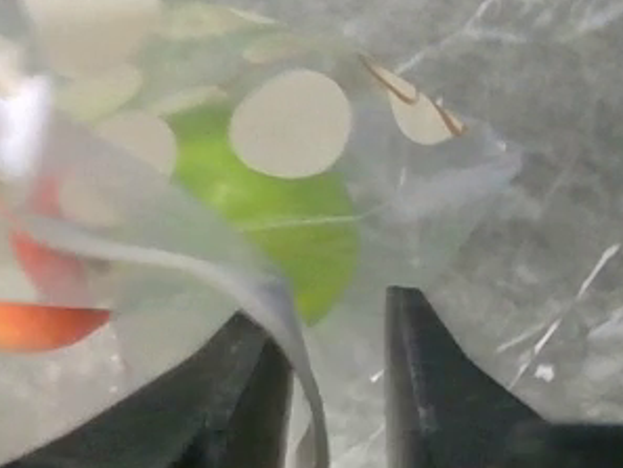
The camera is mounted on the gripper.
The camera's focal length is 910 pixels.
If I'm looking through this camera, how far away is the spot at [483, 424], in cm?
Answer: The range from the camera to the spot at [483, 424] is 8.6 centimeters.
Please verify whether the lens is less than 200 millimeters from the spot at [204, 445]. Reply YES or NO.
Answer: YES.
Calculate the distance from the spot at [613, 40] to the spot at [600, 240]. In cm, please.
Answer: Measured in 3D, the distance from the spot at [613, 40] to the spot at [600, 240] is 8.8 centimeters.
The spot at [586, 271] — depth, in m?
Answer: The spot at [586, 271] is at a depth of 0.388 meters.
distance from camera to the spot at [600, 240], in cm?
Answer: The spot at [600, 240] appears at a camera distance of 38.6 centimeters.
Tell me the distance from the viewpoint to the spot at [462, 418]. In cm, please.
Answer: In this image, the depth of the spot at [462, 418] is roughly 8.8 centimeters.
